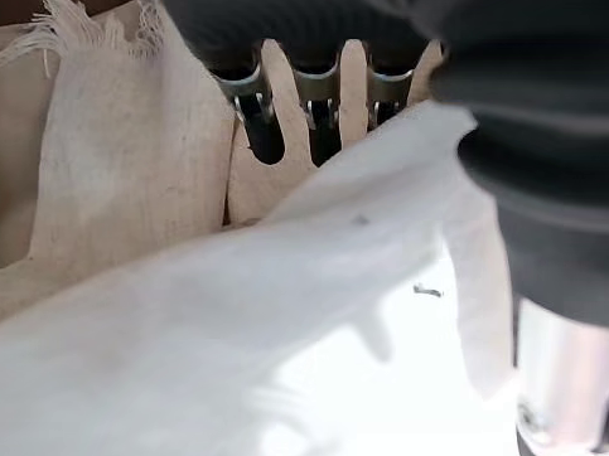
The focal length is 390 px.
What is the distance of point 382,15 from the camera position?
9.8cm

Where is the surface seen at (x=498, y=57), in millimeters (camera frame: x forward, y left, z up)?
(71, -34, 30)

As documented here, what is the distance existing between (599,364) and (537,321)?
3.7 centimetres

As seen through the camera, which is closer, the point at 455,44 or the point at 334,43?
the point at 455,44

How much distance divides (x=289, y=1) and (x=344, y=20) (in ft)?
0.04

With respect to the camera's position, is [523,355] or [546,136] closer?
[546,136]

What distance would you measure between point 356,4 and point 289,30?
23 millimetres

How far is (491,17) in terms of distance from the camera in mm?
68

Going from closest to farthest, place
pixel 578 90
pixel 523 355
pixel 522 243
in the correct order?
pixel 578 90, pixel 522 243, pixel 523 355

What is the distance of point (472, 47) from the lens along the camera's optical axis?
2.94 inches

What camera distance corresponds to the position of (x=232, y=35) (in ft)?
0.39

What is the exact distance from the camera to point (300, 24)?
107 millimetres

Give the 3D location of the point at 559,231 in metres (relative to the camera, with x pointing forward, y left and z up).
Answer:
(0.080, -0.053, -0.001)

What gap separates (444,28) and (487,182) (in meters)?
0.03

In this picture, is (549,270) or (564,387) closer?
(549,270)

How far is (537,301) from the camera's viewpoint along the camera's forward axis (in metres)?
0.11

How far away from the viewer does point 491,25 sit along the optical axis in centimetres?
7.0

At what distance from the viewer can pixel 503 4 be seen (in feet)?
0.21

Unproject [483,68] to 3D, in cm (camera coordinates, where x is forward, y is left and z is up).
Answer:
(7.3, -3.3, 2.9)

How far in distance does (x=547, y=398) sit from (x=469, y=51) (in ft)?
0.43

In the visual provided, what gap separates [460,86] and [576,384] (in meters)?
0.12

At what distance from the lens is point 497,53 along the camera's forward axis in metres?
0.07

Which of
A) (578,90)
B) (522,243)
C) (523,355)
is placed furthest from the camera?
(523,355)
